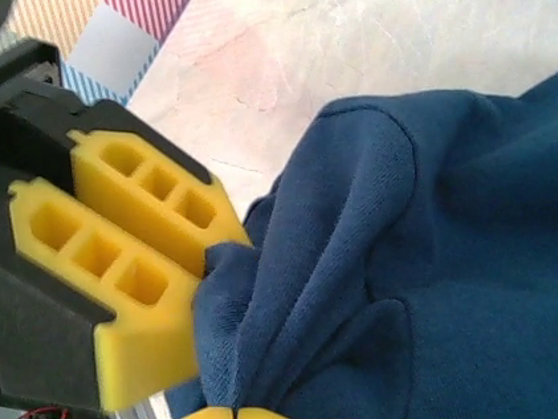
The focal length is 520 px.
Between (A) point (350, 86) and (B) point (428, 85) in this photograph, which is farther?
(A) point (350, 86)

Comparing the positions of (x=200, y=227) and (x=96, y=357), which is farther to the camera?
(x=200, y=227)

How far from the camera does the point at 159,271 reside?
0.115 m

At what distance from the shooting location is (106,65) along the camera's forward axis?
0.652 m

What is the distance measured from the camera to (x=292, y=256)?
0.395ft

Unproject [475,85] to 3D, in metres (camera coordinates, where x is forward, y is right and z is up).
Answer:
(0.279, 0.099, 0.062)

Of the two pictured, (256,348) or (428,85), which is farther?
(428,85)

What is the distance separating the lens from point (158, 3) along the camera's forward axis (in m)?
0.654

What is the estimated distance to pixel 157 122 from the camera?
21.31 inches

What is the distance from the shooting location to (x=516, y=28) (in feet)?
0.907

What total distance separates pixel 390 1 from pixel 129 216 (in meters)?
0.282

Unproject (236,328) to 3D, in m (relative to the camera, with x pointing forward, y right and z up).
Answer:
(0.107, -0.009, -0.025)

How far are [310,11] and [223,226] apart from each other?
1.062ft

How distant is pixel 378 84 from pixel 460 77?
5.6 centimetres

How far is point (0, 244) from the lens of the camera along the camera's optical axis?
0.324 feet

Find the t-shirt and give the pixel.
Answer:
(510, 251)

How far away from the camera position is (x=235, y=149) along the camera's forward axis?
1.355 ft

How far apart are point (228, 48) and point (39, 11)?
0.864 ft
